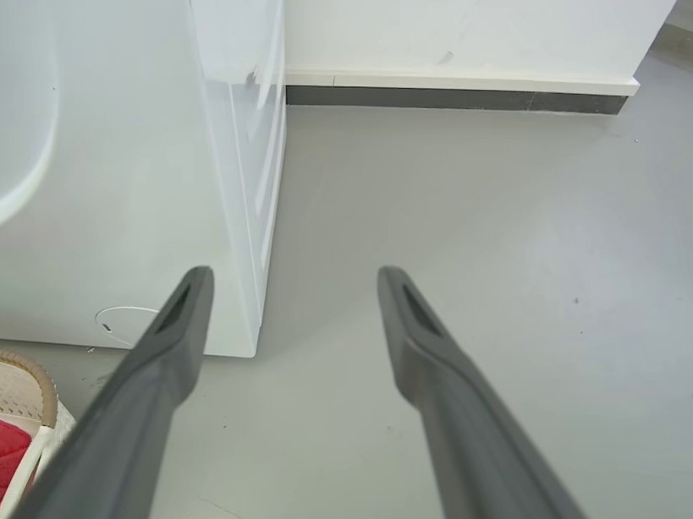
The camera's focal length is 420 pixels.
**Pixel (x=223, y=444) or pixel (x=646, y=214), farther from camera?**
pixel (x=646, y=214)

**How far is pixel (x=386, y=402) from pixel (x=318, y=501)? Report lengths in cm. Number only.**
13.4

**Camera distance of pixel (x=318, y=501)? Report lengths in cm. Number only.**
43.6

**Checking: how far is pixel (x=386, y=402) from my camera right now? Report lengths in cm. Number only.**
51.0

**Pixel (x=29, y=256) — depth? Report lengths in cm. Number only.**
32.6

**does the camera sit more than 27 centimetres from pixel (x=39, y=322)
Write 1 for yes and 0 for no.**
1

